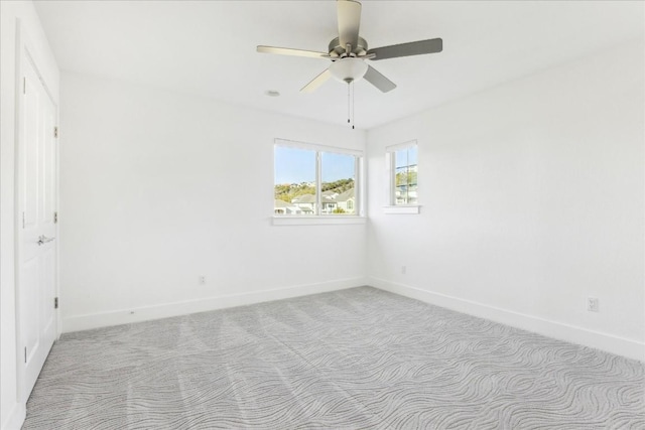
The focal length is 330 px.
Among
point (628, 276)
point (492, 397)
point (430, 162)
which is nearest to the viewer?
point (492, 397)

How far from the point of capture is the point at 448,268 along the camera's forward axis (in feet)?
12.9

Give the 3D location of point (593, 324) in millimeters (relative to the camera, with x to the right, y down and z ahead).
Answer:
(2295, 932, 2766)

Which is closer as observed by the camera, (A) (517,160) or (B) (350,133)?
(A) (517,160)

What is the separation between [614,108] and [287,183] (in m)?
3.45

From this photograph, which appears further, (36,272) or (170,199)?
(170,199)

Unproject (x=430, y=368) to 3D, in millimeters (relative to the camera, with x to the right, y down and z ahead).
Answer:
(801, 1133, 2412)

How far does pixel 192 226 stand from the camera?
3723 millimetres

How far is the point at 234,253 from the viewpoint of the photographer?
400 centimetres

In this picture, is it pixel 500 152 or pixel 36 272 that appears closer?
pixel 36 272

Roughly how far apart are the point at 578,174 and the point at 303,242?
312 cm

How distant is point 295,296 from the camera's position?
4426 mm

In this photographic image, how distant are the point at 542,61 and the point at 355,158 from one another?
2753 mm

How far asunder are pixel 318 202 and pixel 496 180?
2336 millimetres

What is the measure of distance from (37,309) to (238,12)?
2.49m

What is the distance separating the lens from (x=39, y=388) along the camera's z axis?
82.7 inches

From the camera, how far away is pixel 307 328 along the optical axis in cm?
323

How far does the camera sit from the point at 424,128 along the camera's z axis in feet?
13.9

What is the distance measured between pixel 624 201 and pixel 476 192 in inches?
50.1

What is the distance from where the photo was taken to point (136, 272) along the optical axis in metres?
3.41

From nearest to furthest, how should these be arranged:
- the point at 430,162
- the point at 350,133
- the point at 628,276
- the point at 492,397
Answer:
the point at 492,397
the point at 628,276
the point at 430,162
the point at 350,133

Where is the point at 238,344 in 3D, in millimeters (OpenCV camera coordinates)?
(-727, 1124, 2818)

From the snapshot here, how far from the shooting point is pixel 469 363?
2.49m
